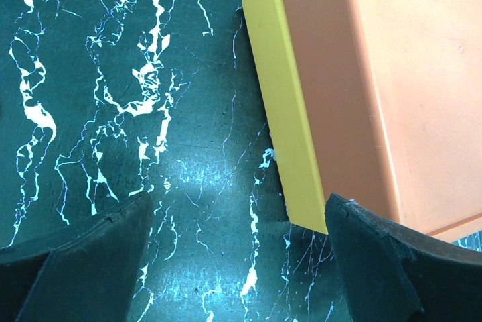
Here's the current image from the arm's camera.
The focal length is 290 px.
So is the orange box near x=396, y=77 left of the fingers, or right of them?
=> Right.
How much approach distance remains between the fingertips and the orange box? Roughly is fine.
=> 63mm.
